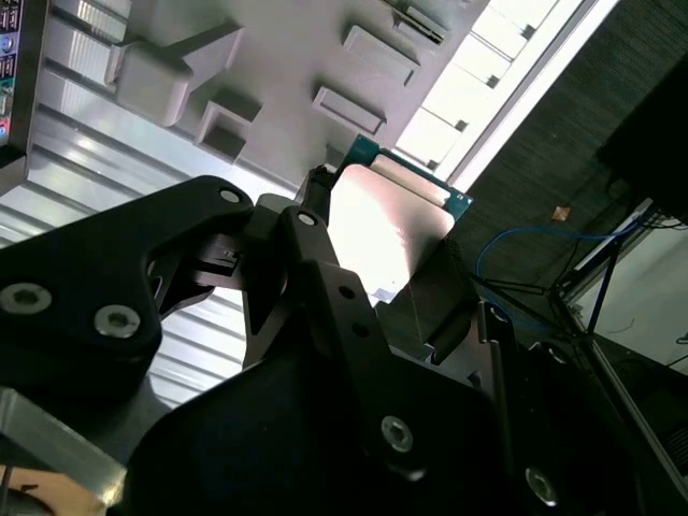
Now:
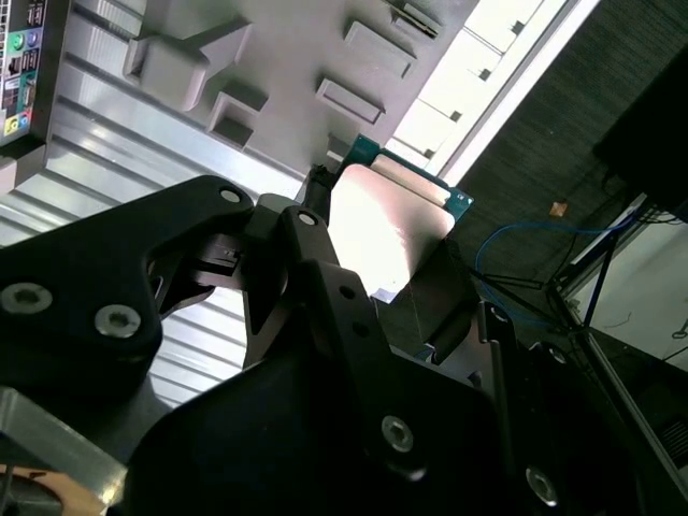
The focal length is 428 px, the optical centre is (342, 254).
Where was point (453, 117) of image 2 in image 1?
[458, 127]
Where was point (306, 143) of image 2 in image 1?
[303, 154]
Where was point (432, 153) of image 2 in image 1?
[436, 164]
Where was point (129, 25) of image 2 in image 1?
[113, 29]
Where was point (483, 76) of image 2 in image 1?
[490, 84]
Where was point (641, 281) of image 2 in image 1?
[645, 286]
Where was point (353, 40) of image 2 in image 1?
[352, 45]
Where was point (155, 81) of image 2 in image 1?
[132, 93]
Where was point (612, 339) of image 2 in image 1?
[615, 344]
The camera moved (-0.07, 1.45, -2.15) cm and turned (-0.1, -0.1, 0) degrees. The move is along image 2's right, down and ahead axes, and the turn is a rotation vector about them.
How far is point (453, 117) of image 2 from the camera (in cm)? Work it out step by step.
Match in image 1: (458, 127)
Lens distortion: small
Corrected for the turn = (458, 127) rotated by (0.1, 0.1, 0) degrees = (459, 126)
Shift in y = 126 - 117 = 9 px, too small to triangulate
Depth by eye ≈ 36.7 cm
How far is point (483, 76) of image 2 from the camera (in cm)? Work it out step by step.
Match in image 1: (490, 84)
Lens distortion: small
Corrected for the turn = (490, 84) rotated by (0.1, 0.1, 0) degrees = (491, 83)
Shift in x = 491 - 483 = 8 px, too small to triangulate
Depth by eye ≈ 34.7 cm
